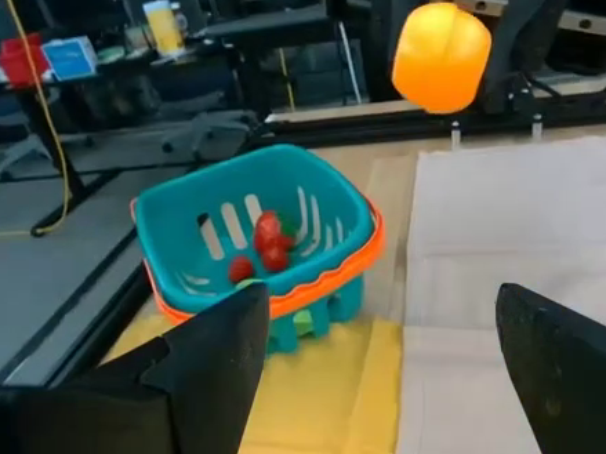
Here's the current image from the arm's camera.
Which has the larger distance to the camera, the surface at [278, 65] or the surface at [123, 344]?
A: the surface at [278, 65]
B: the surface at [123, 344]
A: the surface at [278, 65]

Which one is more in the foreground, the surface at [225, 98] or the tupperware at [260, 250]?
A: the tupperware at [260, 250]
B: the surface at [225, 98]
A: the tupperware at [260, 250]

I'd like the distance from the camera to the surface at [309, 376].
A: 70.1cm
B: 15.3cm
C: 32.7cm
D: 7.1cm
C: 32.7cm

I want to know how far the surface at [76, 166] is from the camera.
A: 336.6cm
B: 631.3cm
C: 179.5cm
A: 336.6cm

